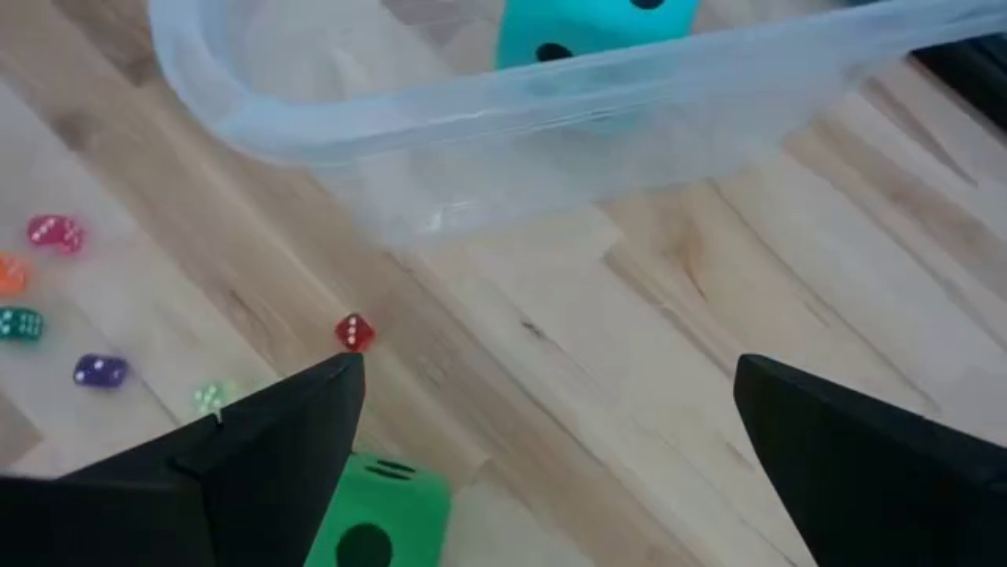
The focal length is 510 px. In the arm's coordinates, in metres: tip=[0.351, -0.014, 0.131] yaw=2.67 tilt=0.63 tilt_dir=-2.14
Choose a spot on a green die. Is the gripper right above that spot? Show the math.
Green die: at (22, 323)
Going straight down, the gripper lands at: (503, 402)
Gap right in the picture ≈ -0.214 m
Gap up in the picture ≈ 0.030 m
Picture right, in the arm's axes = (cos(yaw), sin(yaw)) = (cos(2.67), sin(2.67)) = (-0.891, 0.454)
Picture up, in the arm's axes = (-sin(yaw), cos(yaw)) = (-0.454, -0.891)
Move = gap right × picture right + gap up × picture up = -0.214 × (-0.891, 0.454) + 0.030 × (-0.454, -0.891) = (0.177, -0.124) m
New position = tip + move = (0.351, -0.014) + (0.177, -0.124) = (0.528, -0.138) m
Distance to move = √(0.177² + (-0.124)²) = 0.216 m
Lined up (within 0.02 m)? 0.216 ≥ 0.02, so no
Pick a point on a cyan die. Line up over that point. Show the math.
Cyan die: at (554, 30)
Going straight down, the gripper lands at: (503, 402)
Gap right in the picture ≈ 0.015 m
Gap up in the picture ≈ 0.149 m
Picture right, in the arm's axes = (cos(yaw), sin(yaw)) = (cos(2.67), sin(2.67)) = (-0.891, 0.454)
Picture up, in the arm's axes = (-sin(yaw), cos(yaw)) = (-0.454, -0.891)
Move = gap right × picture right + gap up × picture up = 0.015 × (-0.891, 0.454) + 0.149 × (-0.454, -0.891) = (-0.081, -0.126) m
New position = tip + move = (0.351, -0.014) + (-0.081, -0.126) = (0.270, -0.140) m
Distance to move = √((-0.081)² + (-0.126)²) = 0.150 m
Lined up before the move (within 0.02 m)? 0.150 ≥ 0.02, so no
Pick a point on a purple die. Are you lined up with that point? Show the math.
Purple die: at (103, 370)
Going straight down, the gripper lands at: (503, 402)
Gap right in the picture ≈ -0.177 m
Gap up in the picture ≈ 0.010 m
Picture right, in the arm's axes = (cos(yaw), sin(yaw)) = (cos(2.67), sin(2.67)) = (-0.891, 0.454)
Picture up, in the arm's axes = (-sin(yaw), cos(yaw)) = (-0.454, -0.891)
Move = gap right × picture right + gap up × picture up = -0.177 × (-0.891, 0.454) + 0.010 × (-0.454, -0.891) = (0.153, -0.089) m
New position = tip + move = (0.351, -0.014) + (0.153, -0.089) = (0.504, -0.103) m
Distance to move = √(0.153² + (-0.089)²) = 0.177 m
Lined up (within 0.02 m)? 0.177 ≥ 0.02, so no
